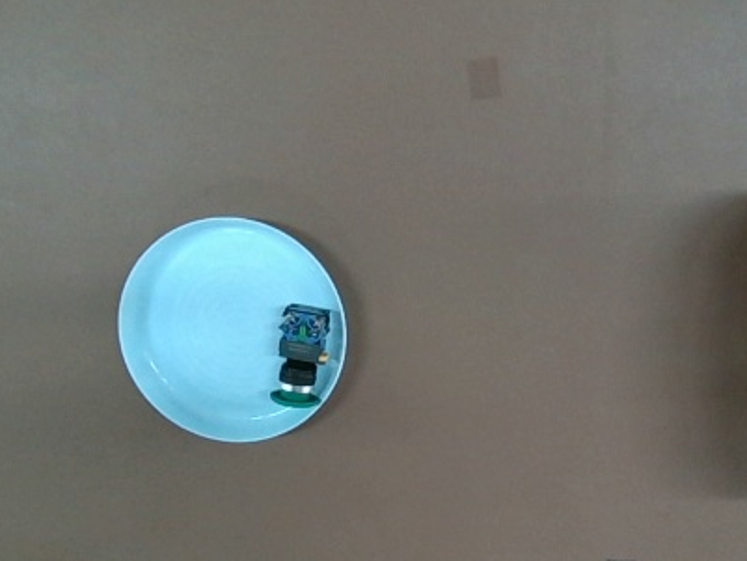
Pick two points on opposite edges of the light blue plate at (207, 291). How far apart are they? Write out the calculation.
Real size ≈ 18.2 cm
Opposite edges: (232, 218), (232, 440)
Size in pixels = 440 - 218 = 222 px
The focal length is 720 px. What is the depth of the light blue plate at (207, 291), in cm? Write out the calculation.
Depth = focal length × real size / size in pixels = 720 × 18.2 / 222 = 59.0 cm
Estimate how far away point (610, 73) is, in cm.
54.7
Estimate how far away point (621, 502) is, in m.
0.611
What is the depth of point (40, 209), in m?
0.581
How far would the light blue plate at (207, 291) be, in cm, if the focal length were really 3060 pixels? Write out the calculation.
Depth = focal length × real size / size in pixels = 3060 × 18.2 / 222 = 250.9 cm
